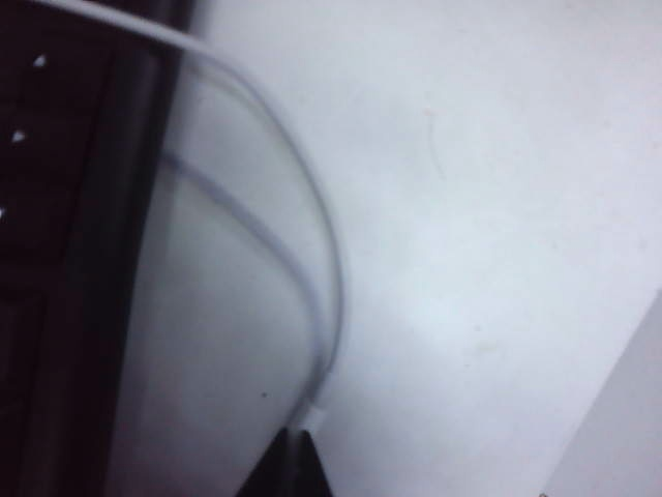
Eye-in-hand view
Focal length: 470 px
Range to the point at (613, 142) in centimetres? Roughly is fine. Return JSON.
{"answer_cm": 15}

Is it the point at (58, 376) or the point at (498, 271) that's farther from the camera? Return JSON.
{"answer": "point at (498, 271)"}

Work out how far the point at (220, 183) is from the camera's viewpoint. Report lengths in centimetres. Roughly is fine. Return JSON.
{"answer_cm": 15}

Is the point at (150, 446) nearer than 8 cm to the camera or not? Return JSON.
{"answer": false}

